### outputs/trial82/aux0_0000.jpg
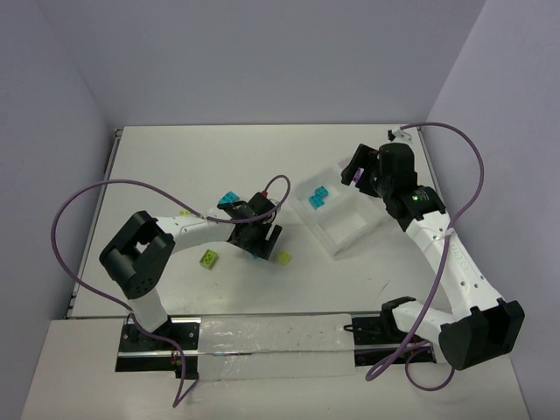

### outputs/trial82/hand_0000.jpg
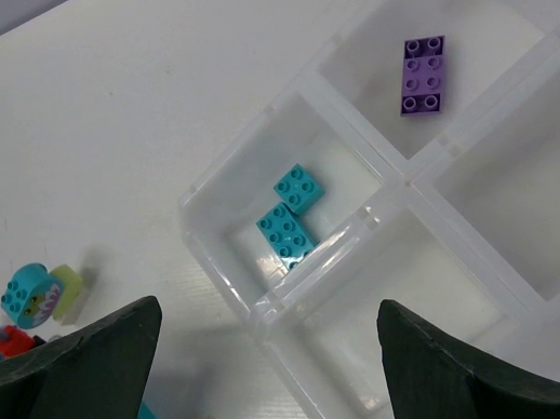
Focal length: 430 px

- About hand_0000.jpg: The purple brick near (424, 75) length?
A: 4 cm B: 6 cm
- B
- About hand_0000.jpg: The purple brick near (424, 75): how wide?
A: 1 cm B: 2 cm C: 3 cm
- C
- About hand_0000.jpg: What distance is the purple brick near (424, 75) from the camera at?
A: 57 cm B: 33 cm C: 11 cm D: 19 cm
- B
